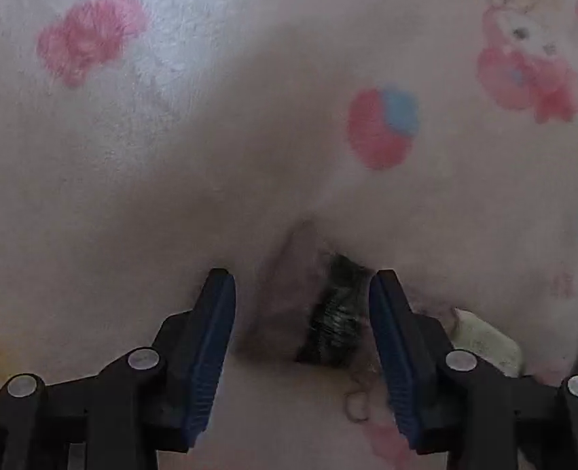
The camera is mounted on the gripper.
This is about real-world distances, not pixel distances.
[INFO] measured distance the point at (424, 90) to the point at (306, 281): 8 cm
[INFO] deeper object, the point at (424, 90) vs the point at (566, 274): The point at (566, 274)
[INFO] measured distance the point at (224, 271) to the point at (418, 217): 7 cm
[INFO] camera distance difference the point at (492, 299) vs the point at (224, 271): 6 cm
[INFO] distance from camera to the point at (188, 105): 10 cm
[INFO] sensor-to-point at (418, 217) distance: 14 cm
